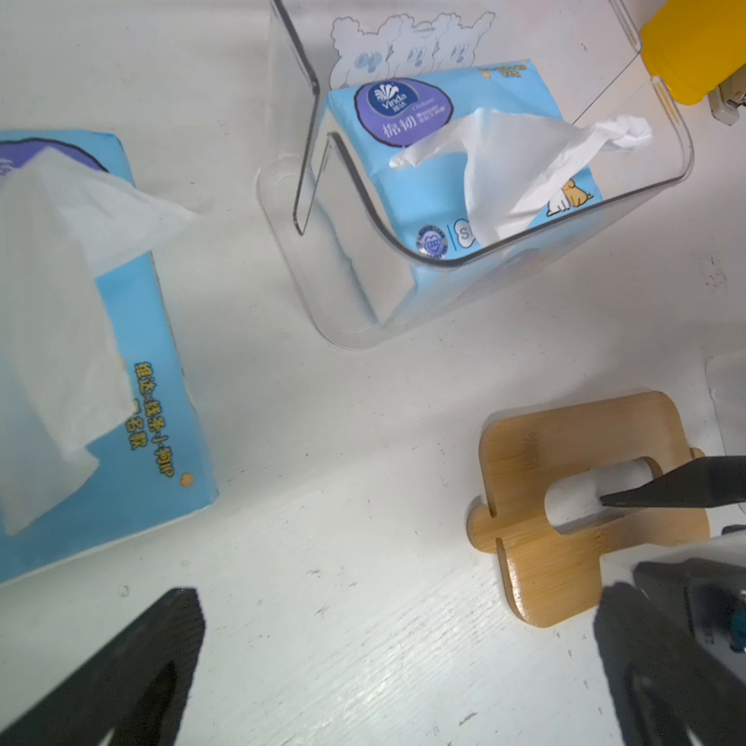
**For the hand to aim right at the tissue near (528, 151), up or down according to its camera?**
up

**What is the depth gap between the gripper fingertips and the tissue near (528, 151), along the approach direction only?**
141 millimeters

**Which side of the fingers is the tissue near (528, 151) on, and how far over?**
55 millimeters right

